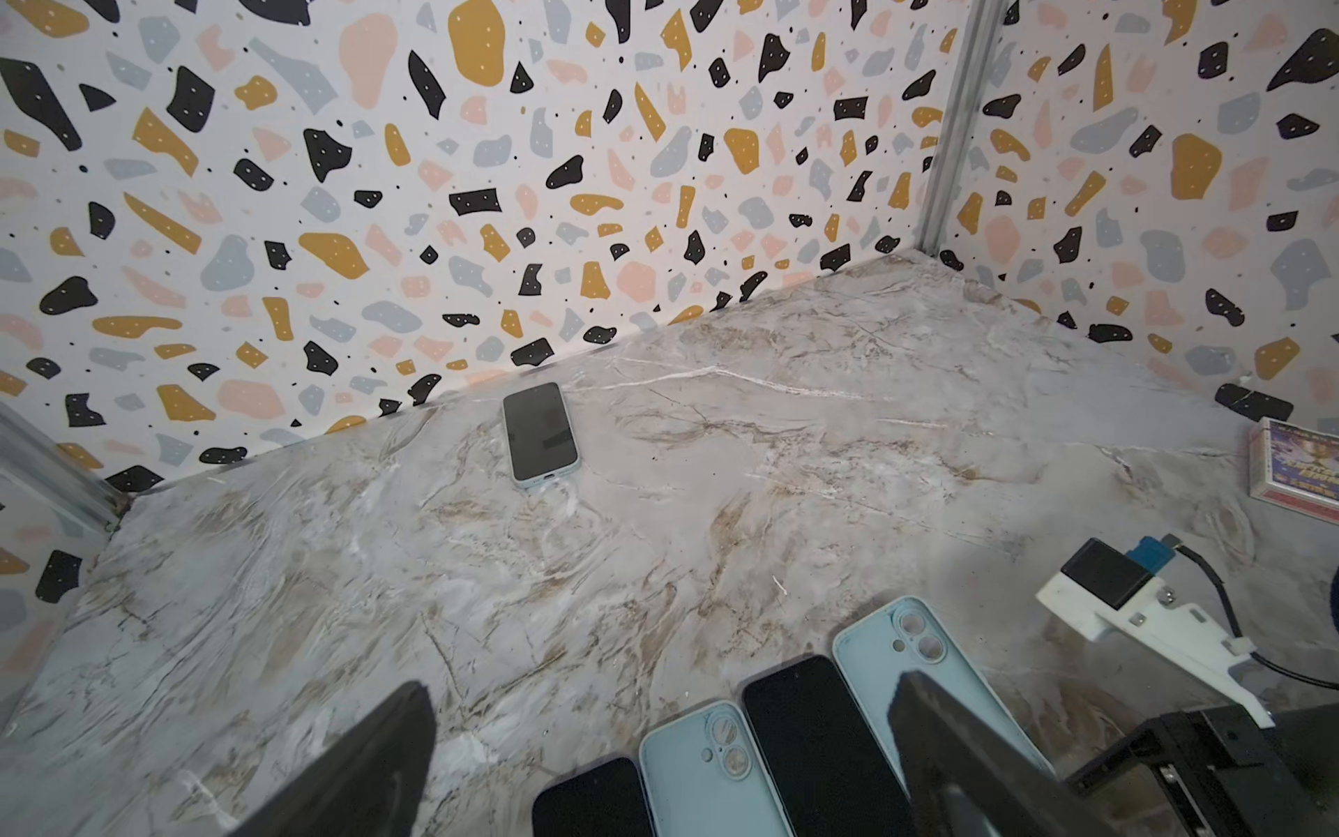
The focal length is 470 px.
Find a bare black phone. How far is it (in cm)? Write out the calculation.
Pixel: (844, 797)
Endpoints: (774, 784), (875, 740)
Apparent size = sqrt((875 - 774)^2 + (784 - 740)^2) = 110 px
True size: about 7.2 cm
Distance = focal length * true size / apparent size = 470 * 7.2 / 110 = 30.8 cm
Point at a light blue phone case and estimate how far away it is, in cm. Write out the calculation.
Pixel: (708, 782)
Endpoints: (651, 808), (763, 765)
Apparent size = sqrt((763 - 651)^2 + (808 - 765)^2) = 120 px
True size: about 7.5 cm
Distance = focal length * true size / apparent size = 470 * 7.5 / 120 = 29.4 cm
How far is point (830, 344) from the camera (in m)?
0.603
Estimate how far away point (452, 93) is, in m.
0.476
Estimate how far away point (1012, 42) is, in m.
0.603
